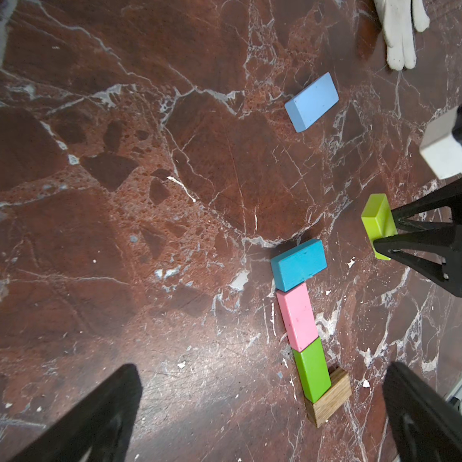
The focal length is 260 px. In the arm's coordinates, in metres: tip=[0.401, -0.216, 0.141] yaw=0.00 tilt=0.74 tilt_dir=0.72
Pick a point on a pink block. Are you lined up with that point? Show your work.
Pink block: pixel (297, 320)
Spot straight below the gripper: (168, 299)
Error right in the image ≈ 0.120 m
Error up in the image ≈ -0.035 m
Image right, in the arm's axes = (cos(yaw), sin(yaw)) = (cos(0.00), sin(0.00)) = (1.000, 0.000)
Image up, in the arm's axes = (-sin(yaw), cos(yaw)) = (0.000, 1.000)
Move = error right × image right + error up × image up = 0.120 × (1.000, 0.000) + (-0.035) × (0.000, 1.000) = (0.120, -0.035) m
Target = tip + move = (0.401, -0.216) + (0.120, -0.035) = (0.521, -0.251) m
Length of the move = √(0.120² + (-0.035)²) = 0.125 m
Lined up (within 0.02 m)? 0.125 ≥ 0.02, so no
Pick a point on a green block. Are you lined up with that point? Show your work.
Green block: pixel (312, 369)
Spot straight below the gripper: (168, 299)
Error right in the image ≈ 0.142 m
Error up in the image ≈ -0.088 m
Image right, in the arm's axes = (cos(yaw), sin(yaw)) = (cos(0.00), sin(0.00)) = (1.000, 0.000)
Image up, in the arm's axes = (-sin(yaw), cos(yaw)) = (0.000, 1.000)
Move = error right × image right + error up × image up = 0.142 × (1.000, 0.000) + (-0.088) × (0.000, 1.000) = (0.142, -0.088) m
Target = tip + move = (0.401, -0.216) + (0.142, -0.088) = (0.543, -0.304) m
Length of the move = √(0.142² + (-0.088)²) = 0.167 m
Lined up (within 0.02 m)? 0.167 ≥ 0.02, so no
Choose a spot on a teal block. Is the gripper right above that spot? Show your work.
Teal block: pixel (297, 263)
Spot straight below the gripper: (168, 299)
Error right in the image ≈ 0.118 m
Error up in the image ≈ 0.018 m
Image right, in the arm's axes = (cos(yaw), sin(yaw)) = (cos(0.00), sin(0.00)) = (1.000, 0.000)
Image up, in the arm's axes = (-sin(yaw), cos(yaw)) = (0.000, 1.000)
Move = error right × image right + error up × image up = 0.118 × (1.000, 0.000) + 0.018 × (0.000, 1.000) = (0.118, 0.018) m
Target = tip + move = (0.401, -0.216) + (0.118, 0.018) = (0.519, -0.198) m
Length of the move = √(0.118² + 0.018²) = 0.119 m
Lined up (within 0.02 m)? 0.119 ≥ 0.02, so no
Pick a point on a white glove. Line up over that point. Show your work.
White glove: pixel (400, 32)
Spot straight below the gripper: (168, 299)
Error right in the image ≈ 0.301 m
Error up in the image ≈ 0.299 m
Image right, in the arm's axes = (cos(yaw), sin(yaw)) = (cos(0.00), sin(0.00)) = (1.000, 0.000)
Image up, in the arm's axes = (-sin(yaw), cos(yaw)) = (0.000, 1.000)
Move = error right × image right + error up × image up = 0.301 × (1.000, 0.000) + 0.299 × (0.000, 1.000) = (0.301, 0.299) m
Target = tip + move = (0.401, -0.216) + (0.301, 0.299) = (0.702, 0.083) m
Length of the move = √(0.301² + 0.299²) = 0.424 m
Lined up to begin with (within 0.02 m)? 0.424 ≥ 0.02, so no
